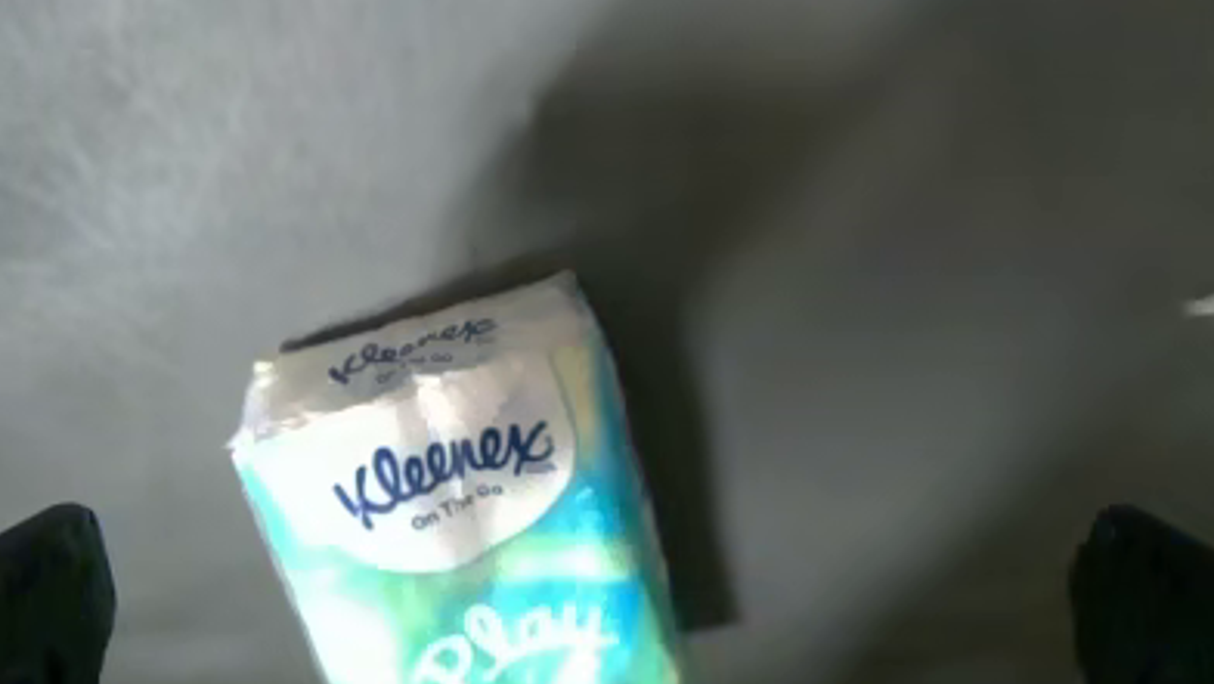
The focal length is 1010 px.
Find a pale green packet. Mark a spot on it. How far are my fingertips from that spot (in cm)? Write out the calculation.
Where the fingertips would meet: pixel (573, 568), depth ≈ 9.5 cm
Pale green packet: pixel (435, 462), depth ≈ 13.1 cm
Ahead = object depth - fingertip depth = 13.1 - 9.5 = 3.6 cm
Right of the fingertips ≈ -1.8 cm
Down from the fingertips ≈ -0.1 cm
Straight-line distance = sqrt(ahead^2 + right^2 + down^2) = sqrt(3.6^2 + (-1.8)^2 + (-0.1)^2) = 4.0 cm
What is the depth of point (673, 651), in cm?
14.9
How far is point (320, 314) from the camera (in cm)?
15.7
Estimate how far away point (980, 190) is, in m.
0.16
